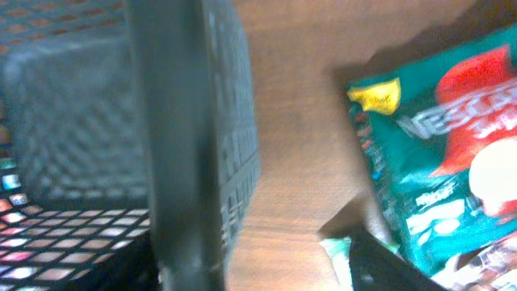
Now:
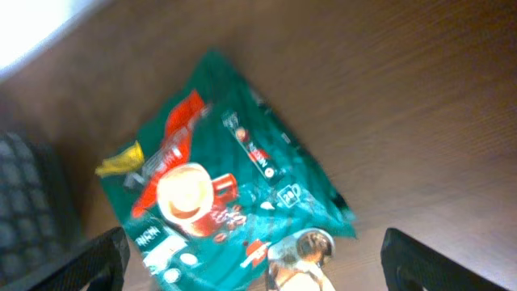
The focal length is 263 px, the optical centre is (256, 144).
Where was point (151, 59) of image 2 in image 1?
out of view
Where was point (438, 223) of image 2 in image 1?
out of view
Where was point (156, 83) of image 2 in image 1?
[418, 16]
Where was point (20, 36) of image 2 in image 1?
out of view
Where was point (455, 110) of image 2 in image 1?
out of view
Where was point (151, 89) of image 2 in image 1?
[408, 20]
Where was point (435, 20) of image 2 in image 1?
out of view
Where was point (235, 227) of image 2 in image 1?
out of view
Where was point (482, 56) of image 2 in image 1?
out of view
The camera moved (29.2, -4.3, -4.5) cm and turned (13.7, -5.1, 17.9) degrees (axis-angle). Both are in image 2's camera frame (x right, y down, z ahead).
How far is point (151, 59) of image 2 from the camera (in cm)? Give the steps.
Match in image 1: out of view, so can't triangulate
Estimated depth ≈ 34.7 cm
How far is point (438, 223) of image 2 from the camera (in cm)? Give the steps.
Match in image 1: out of view, so can't triangulate
Estimated depth ≈ 24.7 cm
